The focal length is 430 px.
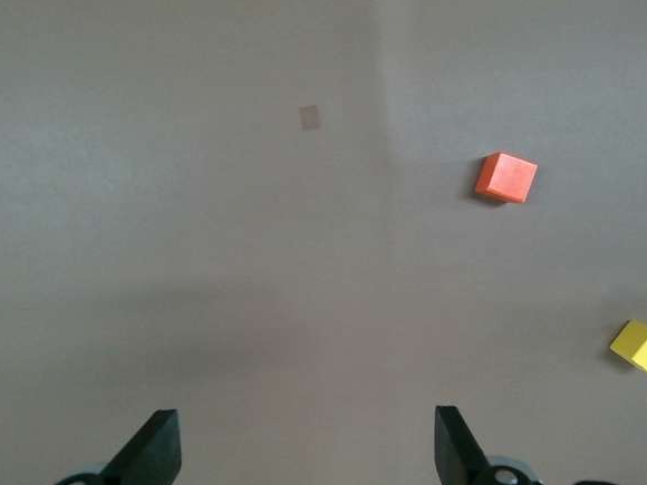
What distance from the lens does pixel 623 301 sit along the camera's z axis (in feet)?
1.870

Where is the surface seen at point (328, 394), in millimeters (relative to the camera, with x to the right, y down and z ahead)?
(7, 210, 593)

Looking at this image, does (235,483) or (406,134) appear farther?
(235,483)

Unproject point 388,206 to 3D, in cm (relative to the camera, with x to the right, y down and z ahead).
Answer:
(8.5, -4.6, 56.4)

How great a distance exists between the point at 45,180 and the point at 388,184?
446mm

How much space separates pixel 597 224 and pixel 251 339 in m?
0.488

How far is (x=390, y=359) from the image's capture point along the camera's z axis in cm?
58.6

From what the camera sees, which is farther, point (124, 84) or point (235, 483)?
point (235, 483)

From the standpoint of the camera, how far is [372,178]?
56.1cm

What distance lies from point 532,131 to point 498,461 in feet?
1.484

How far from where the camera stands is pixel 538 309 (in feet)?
1.883

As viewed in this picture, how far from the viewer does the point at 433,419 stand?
1.948 feet

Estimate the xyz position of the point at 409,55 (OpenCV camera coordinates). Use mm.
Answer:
(109, -235, 543)

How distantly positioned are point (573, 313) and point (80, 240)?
67.0cm

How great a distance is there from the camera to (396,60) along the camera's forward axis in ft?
1.785

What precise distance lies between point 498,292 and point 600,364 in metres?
0.181

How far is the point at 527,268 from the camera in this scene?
568mm

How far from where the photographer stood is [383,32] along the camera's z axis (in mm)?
541

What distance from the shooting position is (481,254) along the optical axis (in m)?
0.568

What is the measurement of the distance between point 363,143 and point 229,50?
0.667 feet

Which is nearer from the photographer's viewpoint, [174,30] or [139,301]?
[174,30]
